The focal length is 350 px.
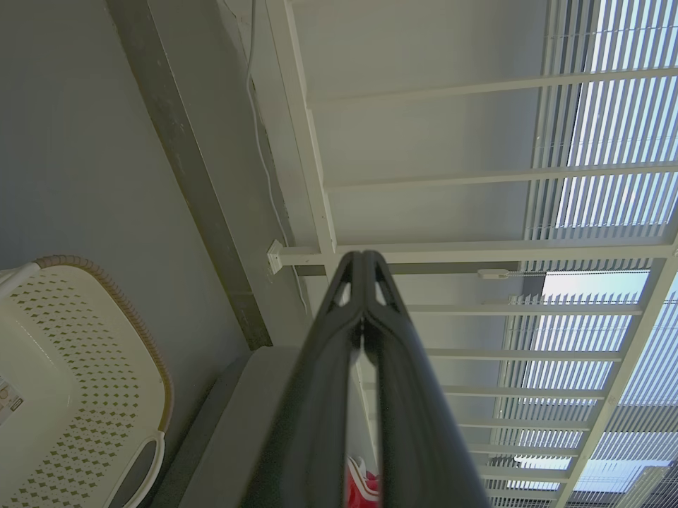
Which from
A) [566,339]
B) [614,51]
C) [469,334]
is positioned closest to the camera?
[614,51]

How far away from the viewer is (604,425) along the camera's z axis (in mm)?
1199

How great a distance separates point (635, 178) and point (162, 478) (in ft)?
3.890

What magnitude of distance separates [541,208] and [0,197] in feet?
3.505

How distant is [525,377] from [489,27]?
1094 millimetres

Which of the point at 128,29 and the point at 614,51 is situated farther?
the point at 614,51

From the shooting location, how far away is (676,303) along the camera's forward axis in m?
1.009

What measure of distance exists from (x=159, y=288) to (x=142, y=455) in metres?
0.304

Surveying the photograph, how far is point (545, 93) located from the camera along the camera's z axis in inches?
29.65

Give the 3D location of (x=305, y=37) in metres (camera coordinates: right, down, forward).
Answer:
(-0.086, -0.565, 0.865)

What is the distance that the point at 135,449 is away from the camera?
0.438m

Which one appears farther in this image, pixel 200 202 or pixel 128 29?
pixel 200 202

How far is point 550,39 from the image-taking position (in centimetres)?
70.5

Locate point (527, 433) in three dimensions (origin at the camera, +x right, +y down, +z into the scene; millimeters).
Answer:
(770, 733, 1367)

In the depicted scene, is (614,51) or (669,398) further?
(669,398)

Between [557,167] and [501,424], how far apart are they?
1.021 metres

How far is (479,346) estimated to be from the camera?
123.0cm

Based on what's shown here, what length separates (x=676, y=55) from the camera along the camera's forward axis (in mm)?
641

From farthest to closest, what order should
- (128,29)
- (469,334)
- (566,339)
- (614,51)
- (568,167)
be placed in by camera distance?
1. (469,334)
2. (566,339)
3. (568,167)
4. (614,51)
5. (128,29)

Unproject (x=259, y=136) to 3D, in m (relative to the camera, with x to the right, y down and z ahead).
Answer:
(-0.212, -0.318, 0.916)

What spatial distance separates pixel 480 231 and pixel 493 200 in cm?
11.4

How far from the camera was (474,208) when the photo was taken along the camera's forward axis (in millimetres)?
1035

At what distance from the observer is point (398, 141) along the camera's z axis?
0.971m
